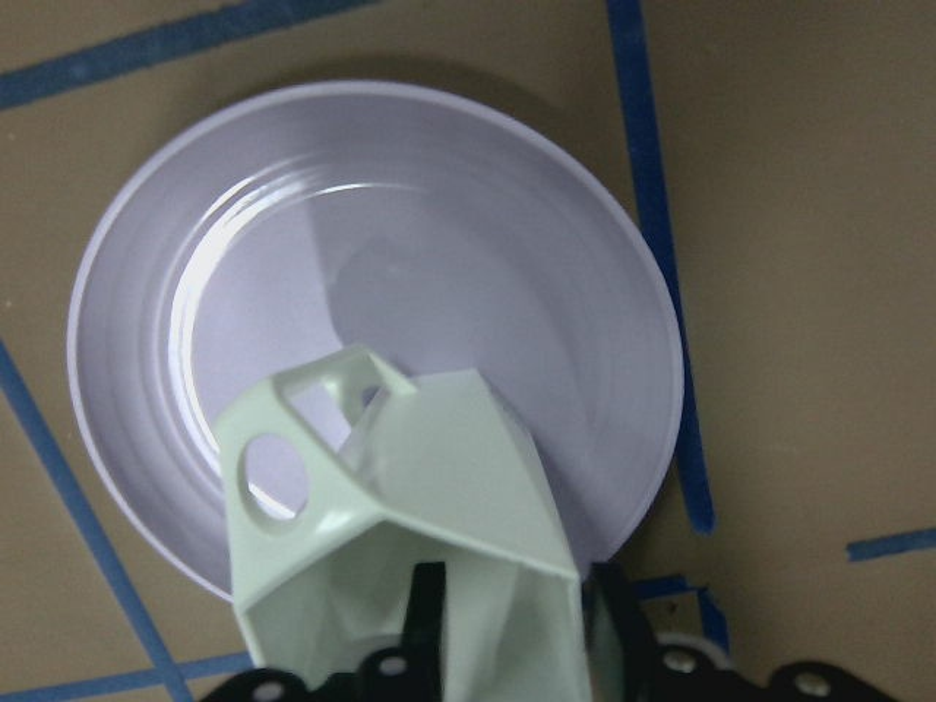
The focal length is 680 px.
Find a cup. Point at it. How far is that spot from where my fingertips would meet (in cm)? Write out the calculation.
Where the fingertips would meet: at (524, 596), depth: about 16.0 cm
Cup: at (397, 496), depth: about 14.5 cm
Ahead = object depth - fingertip depth = 14.5 - 16.0 = -1.5 cm
Right of the fingertips: about -2.8 cm
Down from the fingertips: about -2.7 cm
Distance = sqrt(ahead^2 + right^2 + down^2) = sqrt((-1.5)^2 + (-2.8)^2 + (-2.7)^2) = 4.2 cm
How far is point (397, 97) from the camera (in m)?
0.187
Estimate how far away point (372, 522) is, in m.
0.139
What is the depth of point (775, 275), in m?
0.227
